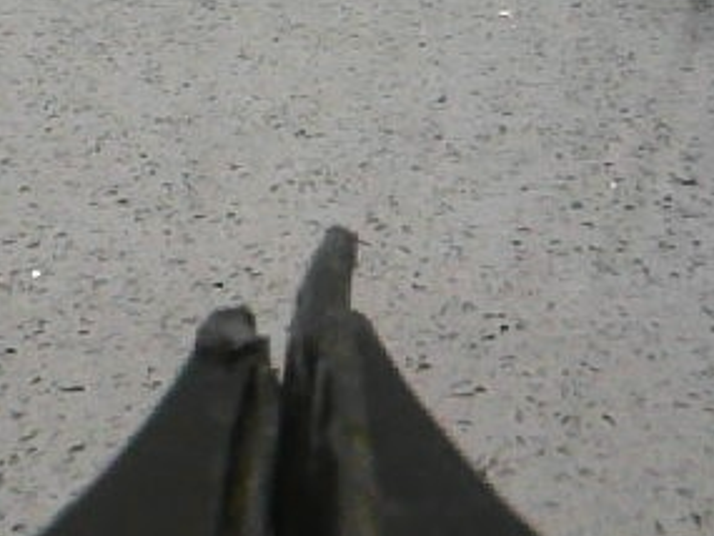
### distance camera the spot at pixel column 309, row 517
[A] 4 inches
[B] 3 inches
A

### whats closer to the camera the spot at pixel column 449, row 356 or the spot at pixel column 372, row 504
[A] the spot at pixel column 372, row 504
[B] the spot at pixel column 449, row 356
A

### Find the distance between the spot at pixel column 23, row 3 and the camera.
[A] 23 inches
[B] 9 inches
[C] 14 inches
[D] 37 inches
C

